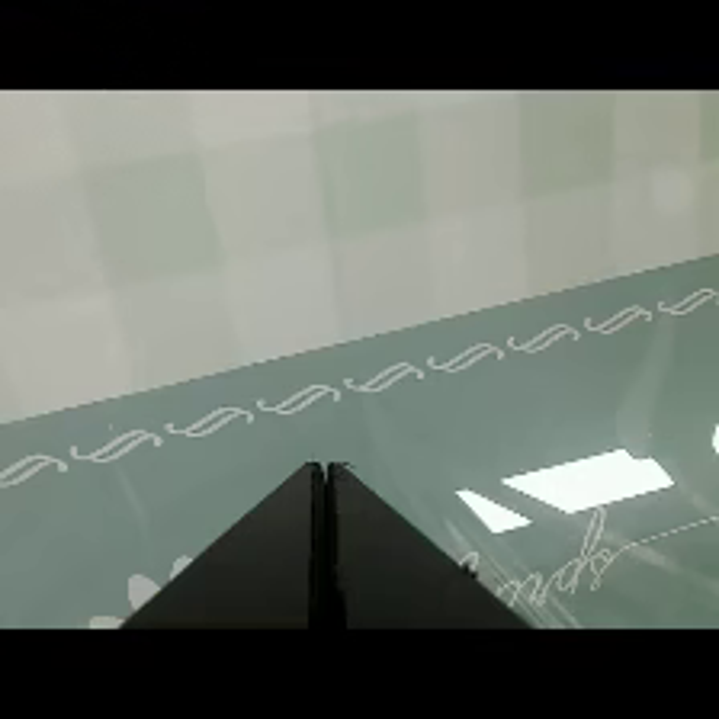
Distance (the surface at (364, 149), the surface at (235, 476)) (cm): 13.2
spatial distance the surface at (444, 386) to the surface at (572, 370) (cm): 5.8
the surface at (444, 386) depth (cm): 31.2
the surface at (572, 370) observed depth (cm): 32.6
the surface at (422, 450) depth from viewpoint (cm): 31.8
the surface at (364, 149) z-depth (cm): 27.2
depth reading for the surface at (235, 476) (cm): 29.9
